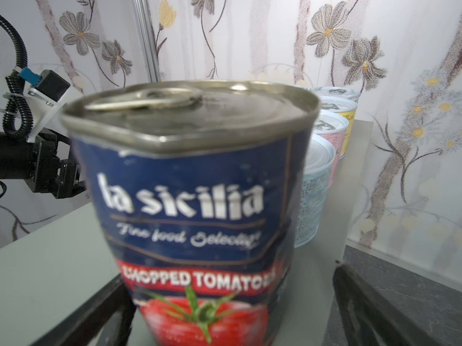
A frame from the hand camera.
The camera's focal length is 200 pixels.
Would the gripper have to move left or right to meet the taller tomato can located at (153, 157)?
Left.

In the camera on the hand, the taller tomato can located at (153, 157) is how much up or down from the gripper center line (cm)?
Up: 7.3 cm.

